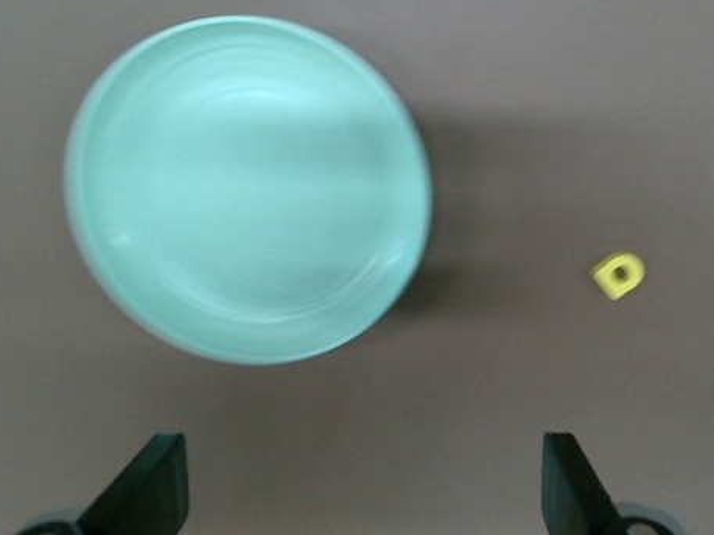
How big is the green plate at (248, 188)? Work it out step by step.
Physical size ~ 20.1 cm
Opposite edges: (64, 190), (431, 190)
Size in pixels = 431 - 64 = 367 px
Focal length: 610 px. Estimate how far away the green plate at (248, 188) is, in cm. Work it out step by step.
Depth = focal length * physical size / size in pixels = 610 * 20.1 / 367 = 33.4 cm
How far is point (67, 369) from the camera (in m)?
0.390
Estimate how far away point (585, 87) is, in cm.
34.3
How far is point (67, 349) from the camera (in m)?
0.386
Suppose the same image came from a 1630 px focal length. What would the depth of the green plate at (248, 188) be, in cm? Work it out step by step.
Depth = focal length * physical size / size in pixels = 1630 * 20.1 / 367 = 89.3 cm
